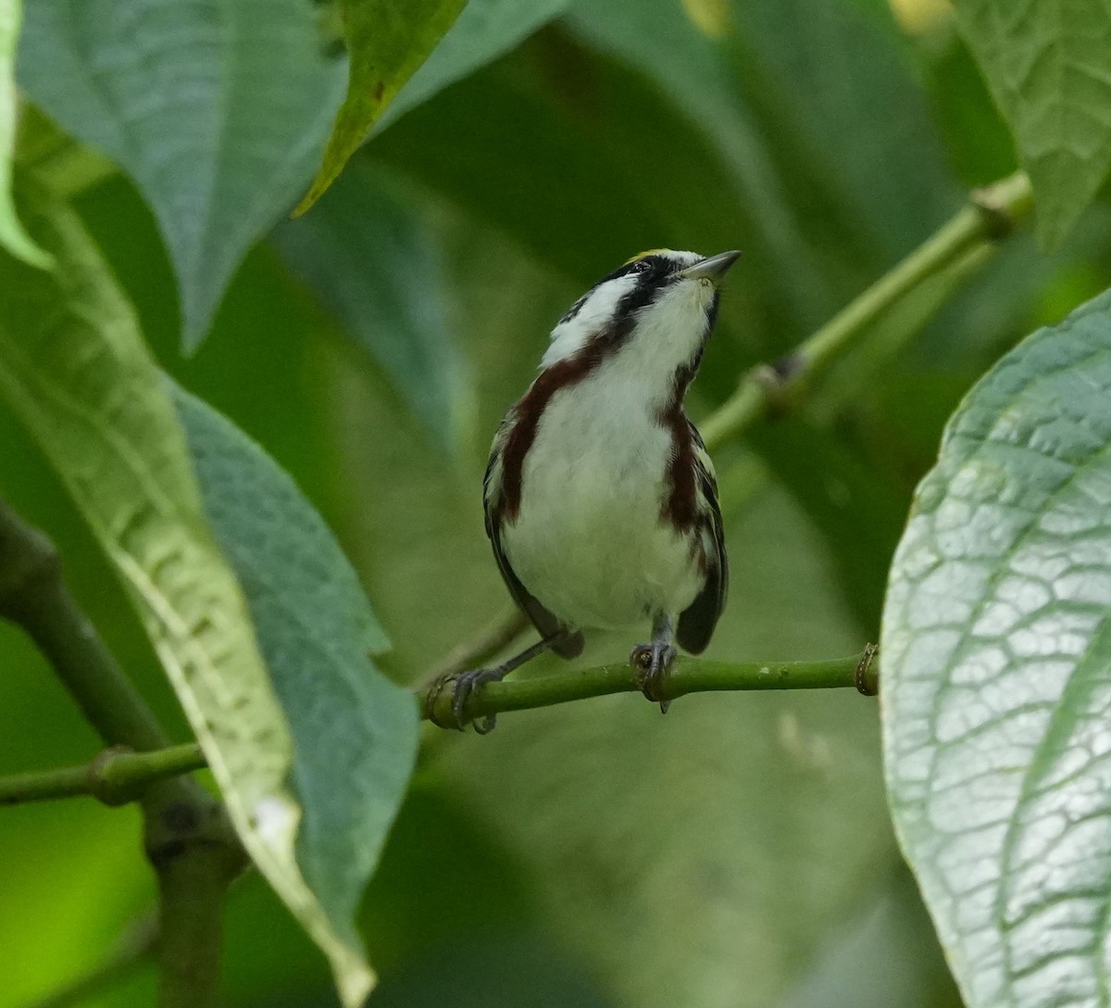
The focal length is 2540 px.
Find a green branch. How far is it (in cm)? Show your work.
Location: (671, 686)
Endpoints: (421, 702), (874, 666)
Size in pixels = √((874 - 421)² + (702 - 666)²) = 454 px
True size ≈ 7.7 cm
Depth = focal length × true size / size in pixels = 2540 × 7.7 / 454 = 43.1 cm
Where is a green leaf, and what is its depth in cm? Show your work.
Location: (311, 658)
Endpoints: (200, 400), (360, 947)
Size in pixels = √((360 - 200)² + (947 - 400)²) = 570 px
True size ≈ 9.7 cm
Depth = focal length × true size / size in pixels = 2540 × 9.7 / 570 = 43.2 cm
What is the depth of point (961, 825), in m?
0.36
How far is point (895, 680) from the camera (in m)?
0.37
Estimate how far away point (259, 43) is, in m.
0.46
